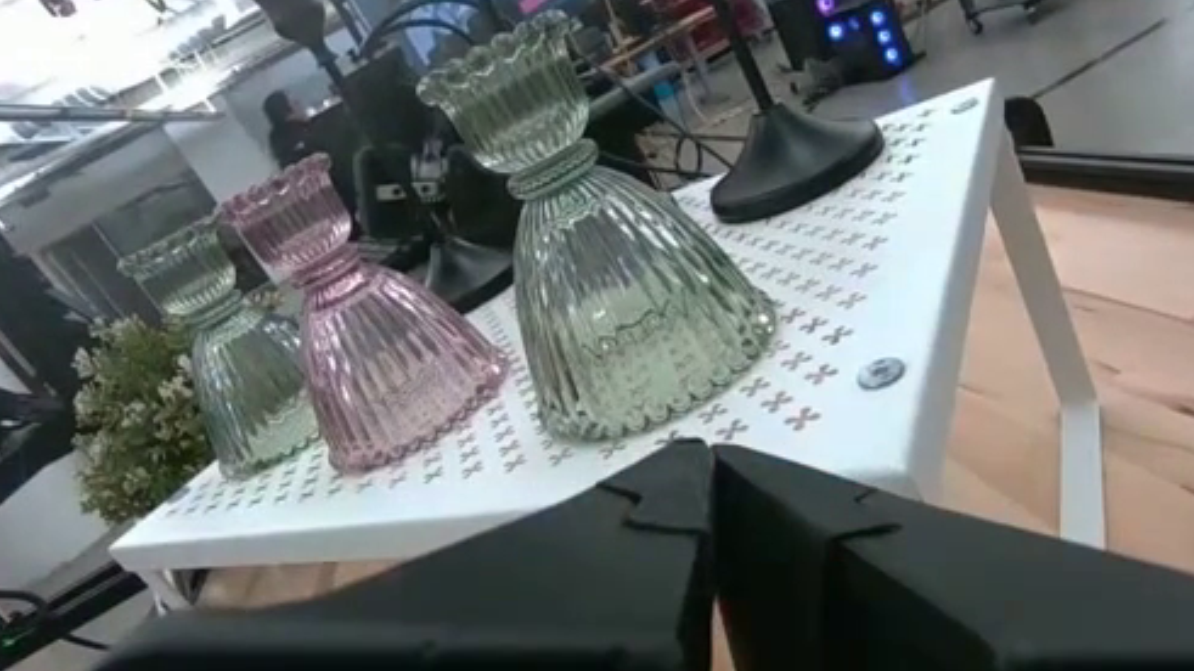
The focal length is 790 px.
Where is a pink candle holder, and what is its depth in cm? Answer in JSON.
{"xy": [404, 370], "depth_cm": 24.3}
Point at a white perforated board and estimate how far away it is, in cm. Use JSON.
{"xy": [864, 261], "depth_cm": 21.1}
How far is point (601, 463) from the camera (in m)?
0.18
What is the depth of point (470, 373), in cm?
25.5
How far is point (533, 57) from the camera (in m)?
0.17
